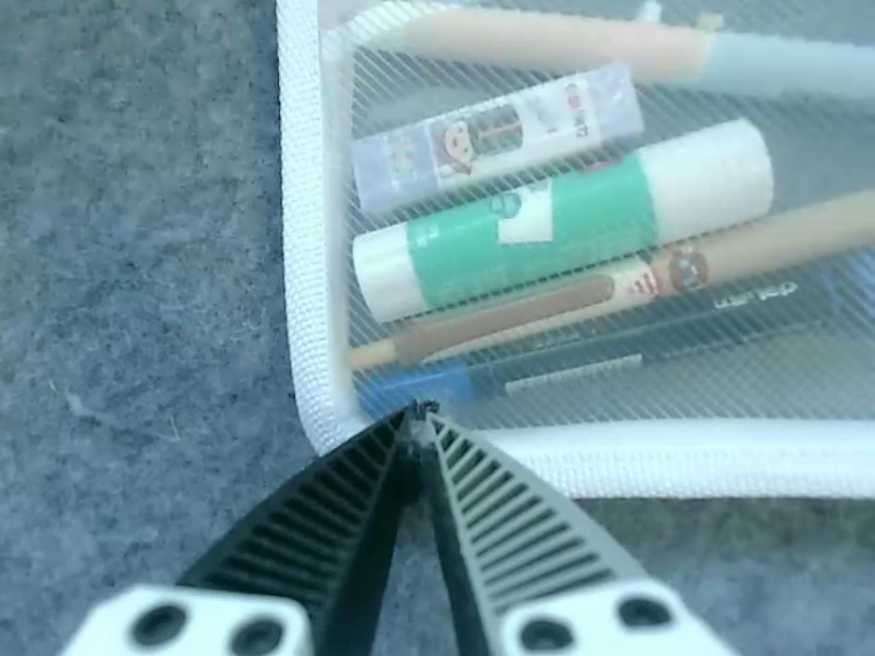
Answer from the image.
Prompt: Let's figure out how wide the small printed tube at pixel (x=563, y=116) is.
Response: The width of the small printed tube at pixel (x=563, y=116) is 0.018m.

Prompt: From the camera, how far is the small printed tube at pixel (x=563, y=116)?
Response: The small printed tube at pixel (x=563, y=116) has a depth from the camera of 0.142m.

Prompt: bigger one? the small printed tube at pixel (x=563, y=116) vs the green-and-white glue stick
Response: By real-world size, the winner out of the small printed tube at pixel (x=563, y=116) and the green-and-white glue stick is the green-and-white glue stick.

